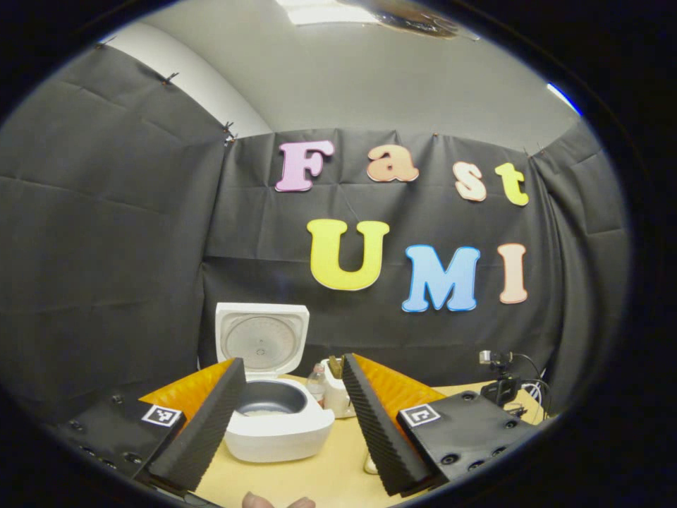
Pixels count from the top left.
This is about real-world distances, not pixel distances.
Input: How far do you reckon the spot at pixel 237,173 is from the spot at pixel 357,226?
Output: I'd say 0.769 m.
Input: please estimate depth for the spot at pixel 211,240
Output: Roughly 1.025 m from the viewpoint.
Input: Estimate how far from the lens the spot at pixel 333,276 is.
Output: 0.980 m, roughly.
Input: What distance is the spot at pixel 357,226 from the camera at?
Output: Around 1.009 m.
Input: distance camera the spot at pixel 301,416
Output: It's roughly 0.371 m from the lens.
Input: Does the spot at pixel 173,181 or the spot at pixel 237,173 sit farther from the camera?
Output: Farther: the spot at pixel 237,173
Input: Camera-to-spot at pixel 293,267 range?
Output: It's roughly 0.996 m from the lens.
